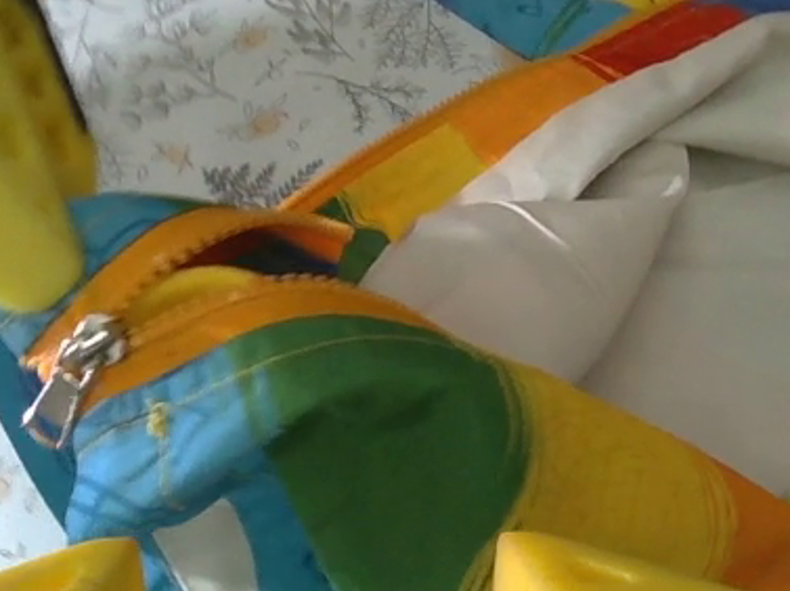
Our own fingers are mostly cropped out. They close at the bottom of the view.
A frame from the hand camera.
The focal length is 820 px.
Quick sanity check: is the metal slider closer than 3 cm to the end effector tips? Return JSON.
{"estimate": false}
